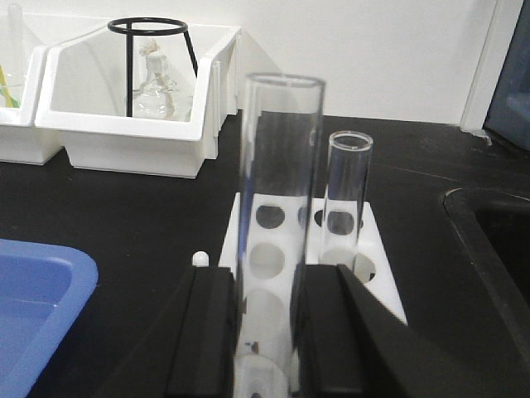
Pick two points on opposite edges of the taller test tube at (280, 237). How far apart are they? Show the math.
True span ≈ 1.6 cm
Edges: (238, 234), (304, 239)
Span in the image = √((304 − 238)² + (239 − 234)²) = 66 px
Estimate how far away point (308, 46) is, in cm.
54.6
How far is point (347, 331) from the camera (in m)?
0.085
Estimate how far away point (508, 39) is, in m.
0.509
